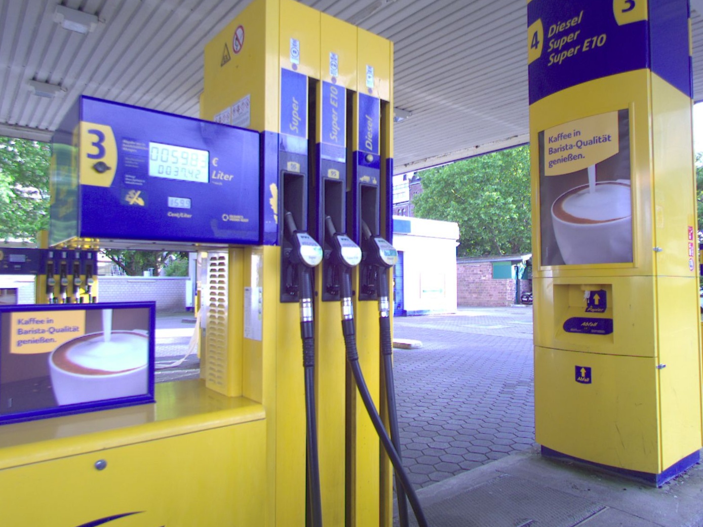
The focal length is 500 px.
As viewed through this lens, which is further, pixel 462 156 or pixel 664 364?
pixel 462 156

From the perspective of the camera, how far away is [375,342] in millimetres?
10962

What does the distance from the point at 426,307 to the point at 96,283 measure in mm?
18330

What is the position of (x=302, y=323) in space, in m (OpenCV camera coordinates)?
(-1.88, 2.22, 19.35)

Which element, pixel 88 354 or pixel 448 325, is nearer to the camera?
pixel 88 354

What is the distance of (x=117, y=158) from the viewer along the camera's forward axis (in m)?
1.36

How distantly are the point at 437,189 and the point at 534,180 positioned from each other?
36.1 metres

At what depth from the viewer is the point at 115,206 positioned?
1370 mm

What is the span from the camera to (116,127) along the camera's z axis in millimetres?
1366

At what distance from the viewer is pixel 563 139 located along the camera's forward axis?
3.60 metres

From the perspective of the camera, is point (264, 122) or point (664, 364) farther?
point (664, 364)

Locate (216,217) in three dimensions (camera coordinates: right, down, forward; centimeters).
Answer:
(-41, -13, 152)

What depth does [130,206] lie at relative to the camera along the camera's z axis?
138 cm

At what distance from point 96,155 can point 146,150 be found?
0.21 meters

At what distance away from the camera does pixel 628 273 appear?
10.8 ft

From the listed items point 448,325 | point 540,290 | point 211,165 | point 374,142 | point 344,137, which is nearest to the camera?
point 211,165

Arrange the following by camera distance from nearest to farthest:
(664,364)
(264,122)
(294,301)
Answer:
(264,122)
(664,364)
(294,301)

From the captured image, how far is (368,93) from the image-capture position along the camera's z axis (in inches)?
65.2

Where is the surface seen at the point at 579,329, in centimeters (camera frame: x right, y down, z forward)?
(789, 221, 1732)

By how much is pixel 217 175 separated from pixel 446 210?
38219 millimetres

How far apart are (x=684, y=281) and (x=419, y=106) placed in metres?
2.79

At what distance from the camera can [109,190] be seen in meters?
1.37

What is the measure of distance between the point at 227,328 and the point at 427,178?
3472cm
